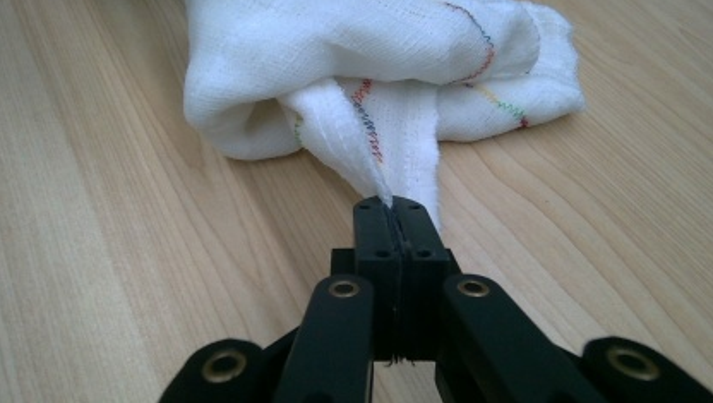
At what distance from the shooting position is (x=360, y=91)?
0.124 metres

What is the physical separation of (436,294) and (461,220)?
77mm

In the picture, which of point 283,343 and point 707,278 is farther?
point 707,278

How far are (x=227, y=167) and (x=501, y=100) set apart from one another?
0.117m

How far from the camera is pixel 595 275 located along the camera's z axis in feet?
0.479

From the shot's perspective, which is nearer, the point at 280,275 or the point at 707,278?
the point at 280,275

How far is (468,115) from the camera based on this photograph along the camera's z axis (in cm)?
15.7

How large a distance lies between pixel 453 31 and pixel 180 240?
11.9 cm

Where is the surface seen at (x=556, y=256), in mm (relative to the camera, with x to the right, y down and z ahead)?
(79, 22, 148)

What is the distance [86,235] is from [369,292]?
111 millimetres

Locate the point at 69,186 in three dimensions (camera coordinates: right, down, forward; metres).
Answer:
(-0.105, -0.006, 0.134)

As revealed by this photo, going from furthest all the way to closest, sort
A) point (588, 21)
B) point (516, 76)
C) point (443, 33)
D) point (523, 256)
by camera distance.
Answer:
point (588, 21) > point (516, 76) > point (523, 256) > point (443, 33)

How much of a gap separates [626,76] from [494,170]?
114 mm

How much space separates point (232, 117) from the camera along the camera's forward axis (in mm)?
105

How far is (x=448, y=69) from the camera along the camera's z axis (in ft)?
0.438

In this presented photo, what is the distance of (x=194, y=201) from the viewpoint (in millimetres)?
138

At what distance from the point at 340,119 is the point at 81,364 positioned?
0.105m

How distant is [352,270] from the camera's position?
0.281 ft

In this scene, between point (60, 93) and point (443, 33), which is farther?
point (60, 93)

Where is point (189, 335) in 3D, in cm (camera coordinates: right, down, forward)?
(-5.3, 4.2, 11.7)

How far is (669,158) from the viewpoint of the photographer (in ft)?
0.593

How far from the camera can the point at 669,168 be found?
0.583ft

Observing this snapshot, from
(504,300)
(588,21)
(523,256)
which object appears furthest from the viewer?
(588,21)
